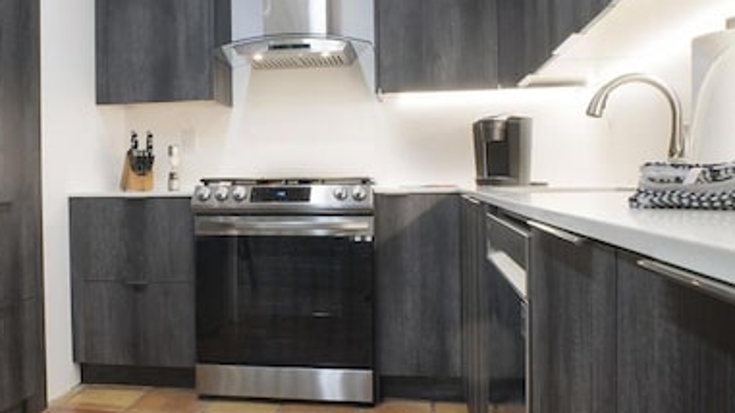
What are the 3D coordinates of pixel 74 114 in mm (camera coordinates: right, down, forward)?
(-1424, -445, 2903)

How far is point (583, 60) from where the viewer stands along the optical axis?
259 centimetres

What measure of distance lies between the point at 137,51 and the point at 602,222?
2.87 metres

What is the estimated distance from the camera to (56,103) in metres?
2.73

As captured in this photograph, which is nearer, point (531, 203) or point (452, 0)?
point (531, 203)

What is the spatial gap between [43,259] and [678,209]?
247 centimetres

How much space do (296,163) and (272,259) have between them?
30.5 inches

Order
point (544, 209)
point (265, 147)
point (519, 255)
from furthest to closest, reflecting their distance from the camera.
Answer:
point (265, 147) → point (519, 255) → point (544, 209)

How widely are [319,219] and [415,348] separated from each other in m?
0.72

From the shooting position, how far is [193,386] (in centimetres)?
300

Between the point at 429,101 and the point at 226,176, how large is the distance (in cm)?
116

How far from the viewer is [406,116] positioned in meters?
3.40

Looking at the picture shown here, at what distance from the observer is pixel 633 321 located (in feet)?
2.52

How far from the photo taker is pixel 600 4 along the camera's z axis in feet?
5.56

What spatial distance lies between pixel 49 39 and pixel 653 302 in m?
2.73

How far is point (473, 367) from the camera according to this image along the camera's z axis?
2343 millimetres

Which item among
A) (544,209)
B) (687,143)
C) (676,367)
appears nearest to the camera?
(676,367)

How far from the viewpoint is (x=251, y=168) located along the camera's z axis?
11.3 feet

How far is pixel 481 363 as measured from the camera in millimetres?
2054

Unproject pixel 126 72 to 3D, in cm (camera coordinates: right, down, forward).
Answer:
(-125, -70, 313)

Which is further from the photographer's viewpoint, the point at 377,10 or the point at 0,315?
the point at 377,10

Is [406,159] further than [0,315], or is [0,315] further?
[406,159]

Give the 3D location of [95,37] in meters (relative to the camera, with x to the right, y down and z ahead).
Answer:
(-1.42, -0.88, 3.13)
